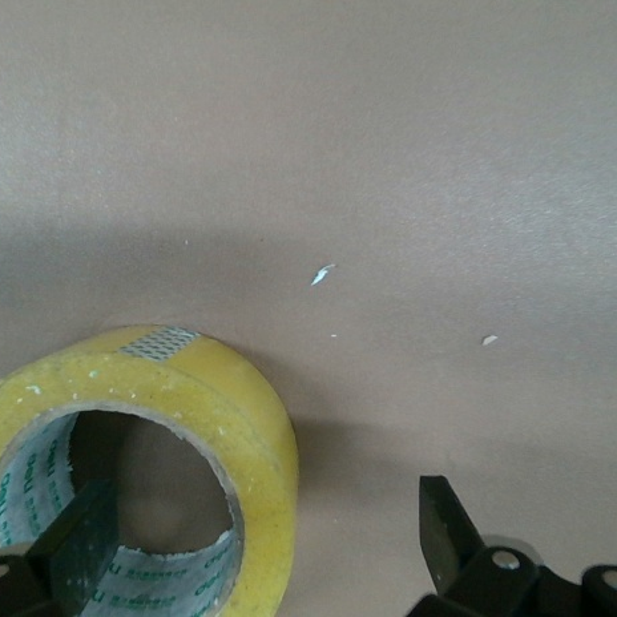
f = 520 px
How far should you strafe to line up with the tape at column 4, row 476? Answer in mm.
left: 78

